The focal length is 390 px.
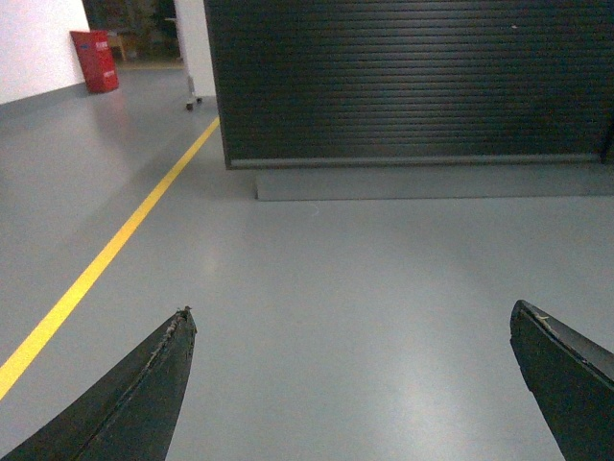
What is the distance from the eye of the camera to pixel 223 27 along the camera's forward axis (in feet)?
3.630

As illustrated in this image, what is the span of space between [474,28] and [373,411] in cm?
108.0

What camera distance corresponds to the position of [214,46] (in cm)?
113.5

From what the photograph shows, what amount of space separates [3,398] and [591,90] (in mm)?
1760

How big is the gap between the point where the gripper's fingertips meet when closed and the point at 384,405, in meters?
0.716

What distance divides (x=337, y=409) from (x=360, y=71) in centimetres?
93.8

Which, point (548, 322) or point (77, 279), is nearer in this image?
point (548, 322)

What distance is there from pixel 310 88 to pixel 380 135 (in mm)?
269

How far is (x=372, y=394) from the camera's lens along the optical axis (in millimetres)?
764

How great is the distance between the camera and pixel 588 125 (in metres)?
1.275

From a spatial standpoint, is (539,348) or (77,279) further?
(77,279)

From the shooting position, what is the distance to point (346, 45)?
3.698 ft

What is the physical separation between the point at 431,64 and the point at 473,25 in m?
0.152

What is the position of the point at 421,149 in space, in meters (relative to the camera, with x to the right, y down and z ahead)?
(0.351, -0.301, 1.285)

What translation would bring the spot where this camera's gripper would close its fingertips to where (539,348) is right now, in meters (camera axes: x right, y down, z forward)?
(0.042, 0.002, -0.013)

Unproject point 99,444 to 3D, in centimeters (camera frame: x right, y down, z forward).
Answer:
(-3.7, 3.5, 6.5)

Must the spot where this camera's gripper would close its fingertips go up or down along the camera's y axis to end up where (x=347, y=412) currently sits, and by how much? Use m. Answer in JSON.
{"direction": "down", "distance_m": 0.305}

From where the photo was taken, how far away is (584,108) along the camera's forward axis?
1247 mm

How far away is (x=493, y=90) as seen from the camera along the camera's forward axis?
120.6cm

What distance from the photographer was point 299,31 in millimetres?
1107

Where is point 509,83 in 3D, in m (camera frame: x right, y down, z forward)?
(0.604, -0.489, 1.197)

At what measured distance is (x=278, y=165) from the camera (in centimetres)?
130.4

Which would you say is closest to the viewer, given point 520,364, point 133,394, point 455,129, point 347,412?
point 133,394

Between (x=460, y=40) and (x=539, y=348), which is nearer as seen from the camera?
(x=539, y=348)

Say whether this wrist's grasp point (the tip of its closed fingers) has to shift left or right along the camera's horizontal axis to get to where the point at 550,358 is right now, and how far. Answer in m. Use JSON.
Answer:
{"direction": "right", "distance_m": 0.043}

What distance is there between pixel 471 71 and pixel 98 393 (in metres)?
1.337

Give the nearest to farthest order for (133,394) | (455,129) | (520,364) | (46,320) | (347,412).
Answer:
(133,394) → (520,364) → (347,412) → (46,320) → (455,129)
